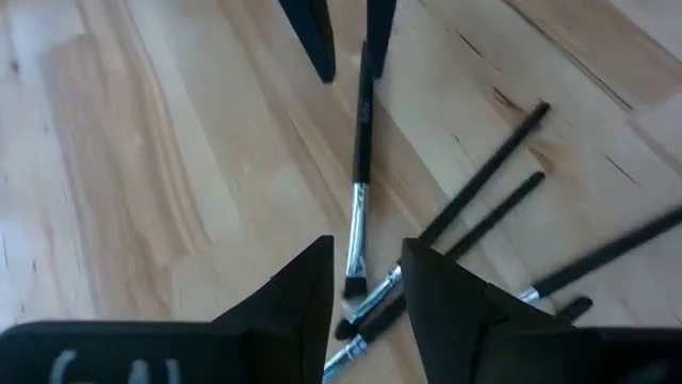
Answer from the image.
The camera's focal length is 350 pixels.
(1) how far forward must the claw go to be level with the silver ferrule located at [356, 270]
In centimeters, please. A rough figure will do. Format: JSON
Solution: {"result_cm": 3}
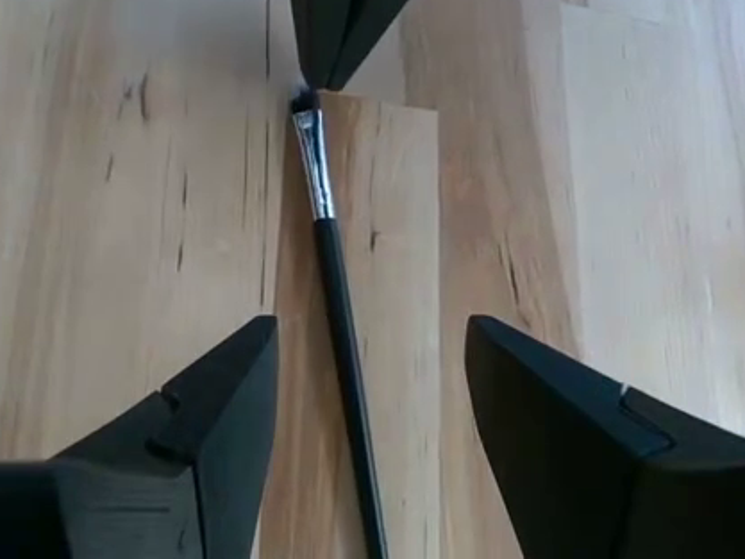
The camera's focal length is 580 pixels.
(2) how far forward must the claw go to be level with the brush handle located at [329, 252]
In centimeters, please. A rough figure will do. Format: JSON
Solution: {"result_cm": 4}
